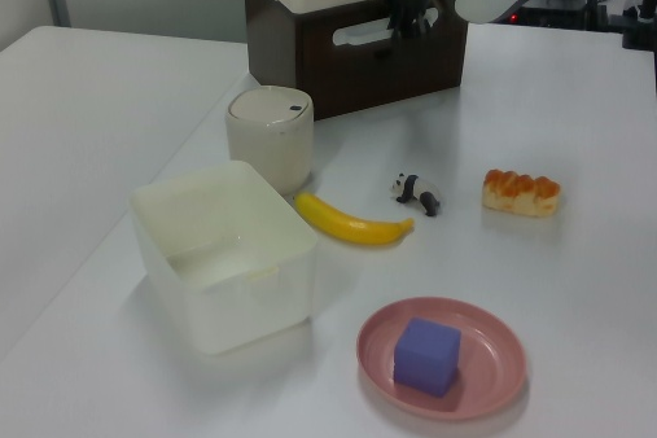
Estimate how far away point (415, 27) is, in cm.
129.3
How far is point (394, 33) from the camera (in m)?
1.376
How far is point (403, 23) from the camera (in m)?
1.342
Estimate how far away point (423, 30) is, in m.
1.290
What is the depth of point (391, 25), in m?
1.385
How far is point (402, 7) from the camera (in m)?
1.290
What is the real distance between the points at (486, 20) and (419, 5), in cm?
19.1
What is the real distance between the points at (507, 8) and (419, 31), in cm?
23.3
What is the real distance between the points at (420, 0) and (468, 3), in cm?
18.6
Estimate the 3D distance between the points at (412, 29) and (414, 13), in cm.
3.0
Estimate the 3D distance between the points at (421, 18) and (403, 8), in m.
0.034
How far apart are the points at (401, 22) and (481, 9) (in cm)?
26.8
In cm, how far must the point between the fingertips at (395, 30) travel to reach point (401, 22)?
6.6
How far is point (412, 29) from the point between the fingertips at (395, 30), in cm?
9.7
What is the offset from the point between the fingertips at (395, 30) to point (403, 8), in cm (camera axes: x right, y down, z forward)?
-0.8, -1.0, -10.6
